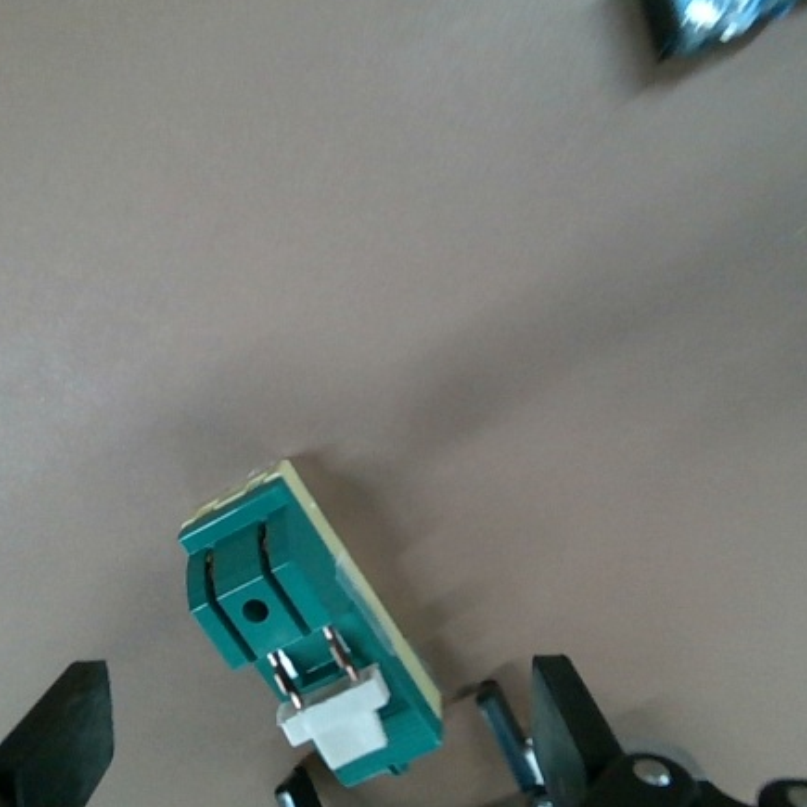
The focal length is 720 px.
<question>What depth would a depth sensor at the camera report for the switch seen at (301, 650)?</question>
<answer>About 24.9 centimetres.</answer>
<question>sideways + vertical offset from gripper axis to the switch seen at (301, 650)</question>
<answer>Move the gripper 1.2 centimetres left and 3.4 centimetres down.</answer>
